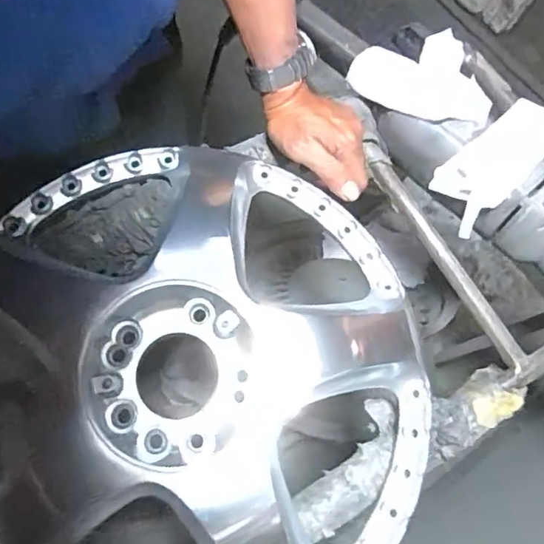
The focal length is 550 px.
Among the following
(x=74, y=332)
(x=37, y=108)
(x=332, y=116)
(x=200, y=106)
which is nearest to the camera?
(x=37, y=108)

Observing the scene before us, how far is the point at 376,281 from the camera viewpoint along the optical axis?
0.523m

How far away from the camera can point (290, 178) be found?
542mm

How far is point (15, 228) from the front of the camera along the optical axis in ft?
1.637

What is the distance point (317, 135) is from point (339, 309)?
16.8 cm

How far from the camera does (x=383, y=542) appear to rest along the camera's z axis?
1.536ft

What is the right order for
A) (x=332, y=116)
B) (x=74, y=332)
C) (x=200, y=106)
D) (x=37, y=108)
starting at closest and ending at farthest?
1. (x=37, y=108)
2. (x=74, y=332)
3. (x=332, y=116)
4. (x=200, y=106)

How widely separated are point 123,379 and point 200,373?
1.348 ft

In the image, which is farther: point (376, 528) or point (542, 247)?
point (542, 247)

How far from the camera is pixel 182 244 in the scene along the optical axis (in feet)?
1.541

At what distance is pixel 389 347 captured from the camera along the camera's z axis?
21.43 inches

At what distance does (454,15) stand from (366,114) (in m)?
1.082

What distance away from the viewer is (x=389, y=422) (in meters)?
0.529

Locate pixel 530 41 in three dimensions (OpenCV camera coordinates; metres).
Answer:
(0.646, -0.585, 1.383)

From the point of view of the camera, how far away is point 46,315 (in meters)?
0.446

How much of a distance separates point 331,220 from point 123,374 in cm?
24.0

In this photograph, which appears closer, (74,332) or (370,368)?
(74,332)

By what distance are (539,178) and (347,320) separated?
22.1cm

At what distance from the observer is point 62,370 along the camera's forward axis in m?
0.443

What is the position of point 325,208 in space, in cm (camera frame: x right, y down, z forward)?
(5.1, -6.5, 53.8)

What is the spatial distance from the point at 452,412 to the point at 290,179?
0.855 ft

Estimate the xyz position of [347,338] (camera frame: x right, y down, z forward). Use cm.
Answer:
(7.2, 6.2, 54.8)

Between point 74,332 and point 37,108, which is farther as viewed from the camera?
point 74,332
